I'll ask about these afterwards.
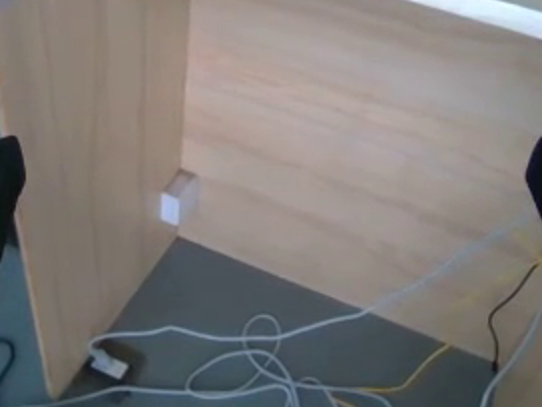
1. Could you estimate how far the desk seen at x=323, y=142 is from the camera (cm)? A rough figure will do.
It's roughly 117 centimeters from the lens.
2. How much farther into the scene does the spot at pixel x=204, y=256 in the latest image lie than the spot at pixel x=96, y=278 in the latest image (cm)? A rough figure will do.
About 30 centimeters.
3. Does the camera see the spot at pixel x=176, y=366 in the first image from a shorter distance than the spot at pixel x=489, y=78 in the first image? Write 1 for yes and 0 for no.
0
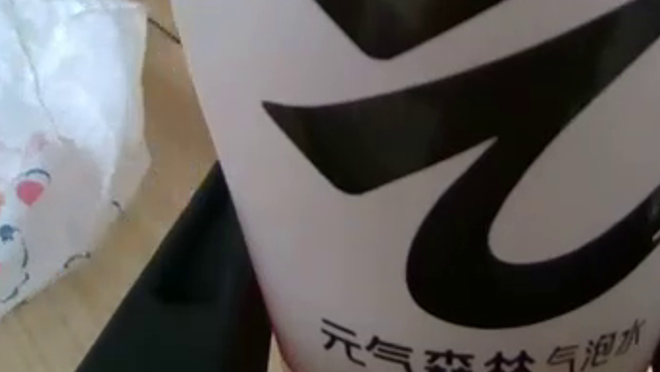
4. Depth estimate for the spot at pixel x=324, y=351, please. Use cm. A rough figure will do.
Maybe 8 centimeters.
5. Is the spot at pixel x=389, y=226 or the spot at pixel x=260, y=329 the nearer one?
The spot at pixel x=389, y=226 is nearer the lens.
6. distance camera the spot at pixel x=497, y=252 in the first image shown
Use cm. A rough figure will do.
It's 120 centimeters away.
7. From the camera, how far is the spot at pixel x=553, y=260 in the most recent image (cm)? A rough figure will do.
Roughly 6 centimeters.
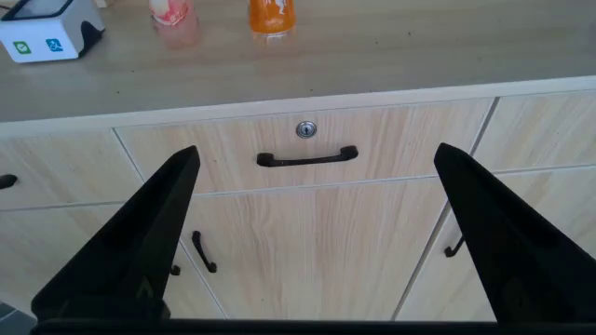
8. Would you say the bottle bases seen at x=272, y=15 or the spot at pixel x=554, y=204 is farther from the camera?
The more distant is the spot at pixel x=554, y=204.
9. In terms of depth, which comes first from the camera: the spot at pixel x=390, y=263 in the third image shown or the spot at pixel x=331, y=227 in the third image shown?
Going with the spot at pixel x=331, y=227 in the third image shown.
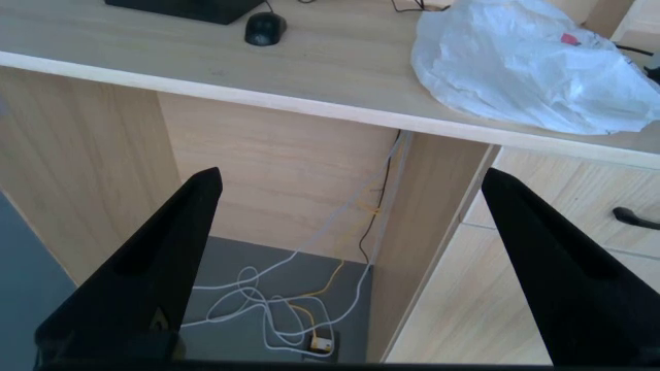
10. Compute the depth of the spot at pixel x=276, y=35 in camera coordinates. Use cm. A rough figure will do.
I'd estimate 49 centimeters.
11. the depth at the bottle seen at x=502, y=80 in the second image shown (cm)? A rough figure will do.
Looks like 5 centimeters.
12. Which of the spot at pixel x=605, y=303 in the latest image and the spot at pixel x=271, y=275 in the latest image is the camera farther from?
The spot at pixel x=271, y=275 in the latest image is further away.
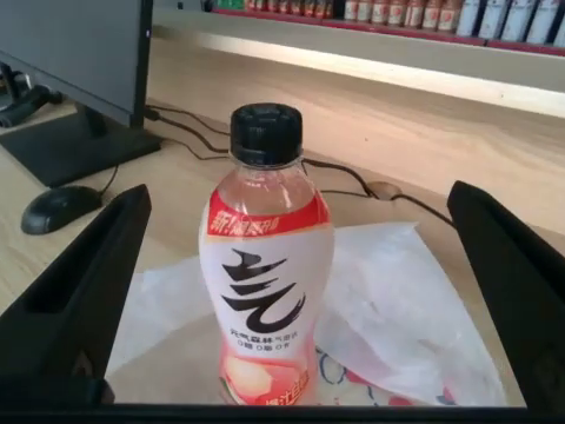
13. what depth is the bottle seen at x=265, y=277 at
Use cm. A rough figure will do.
Roughly 15 centimeters from the viewpoint.
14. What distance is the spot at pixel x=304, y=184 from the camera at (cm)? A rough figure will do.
It's roughly 15 centimeters from the lens.
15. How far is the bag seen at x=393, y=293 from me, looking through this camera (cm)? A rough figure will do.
29 centimeters or so.
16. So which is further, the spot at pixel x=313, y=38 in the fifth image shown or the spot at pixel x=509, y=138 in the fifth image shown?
That's the spot at pixel x=313, y=38 in the fifth image shown.
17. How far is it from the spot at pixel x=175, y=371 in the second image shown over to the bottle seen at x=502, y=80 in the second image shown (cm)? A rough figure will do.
Around 5 centimeters, point to point.
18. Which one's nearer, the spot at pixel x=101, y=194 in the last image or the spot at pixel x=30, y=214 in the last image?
The spot at pixel x=30, y=214 in the last image, I think.
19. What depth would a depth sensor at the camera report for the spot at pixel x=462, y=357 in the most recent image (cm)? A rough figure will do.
Approximately 25 centimeters.
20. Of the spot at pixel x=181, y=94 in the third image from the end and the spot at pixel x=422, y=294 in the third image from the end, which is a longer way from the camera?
The spot at pixel x=422, y=294 in the third image from the end, I'd say.
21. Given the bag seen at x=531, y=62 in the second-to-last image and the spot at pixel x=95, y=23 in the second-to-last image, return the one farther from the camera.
The spot at pixel x=95, y=23 in the second-to-last image is farther.
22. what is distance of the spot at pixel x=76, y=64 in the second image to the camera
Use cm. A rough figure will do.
About 34 centimeters from the camera.
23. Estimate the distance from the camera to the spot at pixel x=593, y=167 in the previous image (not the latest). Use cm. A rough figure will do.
Roughly 39 centimeters from the viewpoint.
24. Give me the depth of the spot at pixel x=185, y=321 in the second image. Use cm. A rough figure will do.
I'd estimate 8 centimeters.
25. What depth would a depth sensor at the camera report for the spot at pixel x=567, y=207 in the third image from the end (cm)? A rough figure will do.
51 centimeters, roughly.
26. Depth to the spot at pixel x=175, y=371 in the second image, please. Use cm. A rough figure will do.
7 centimeters, roughly.
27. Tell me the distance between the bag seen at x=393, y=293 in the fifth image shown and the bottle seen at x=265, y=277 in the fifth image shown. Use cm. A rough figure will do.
It's about 18 centimeters.
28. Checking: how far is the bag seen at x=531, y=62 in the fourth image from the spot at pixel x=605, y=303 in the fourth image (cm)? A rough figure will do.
roughly 30 centimeters
